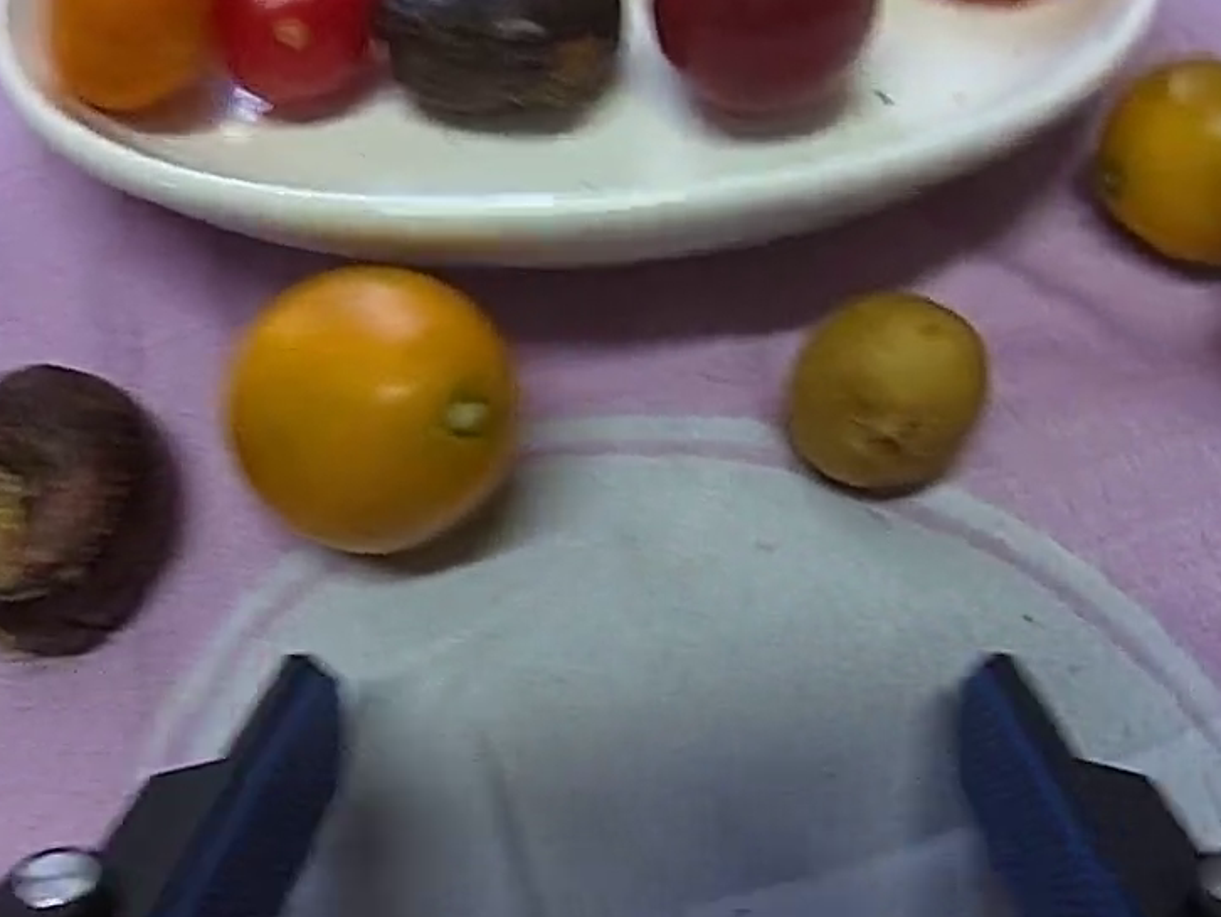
Does a push to the right in the image carry the pale yellow fruit at column 890, row 377 toward or away from the orange fruit at column 375, row 392?
Away from

Mirror the photo across its vertical centre line. From the pale yellow fruit at column 890, row 377, which way is the orange fruit at column 375, row 392 now, left or right?
Right

If the image were mistakenly rotated a full 360 degrees, which side of centre would the white oval plate at column 956, row 81 land on, right or left?
Right

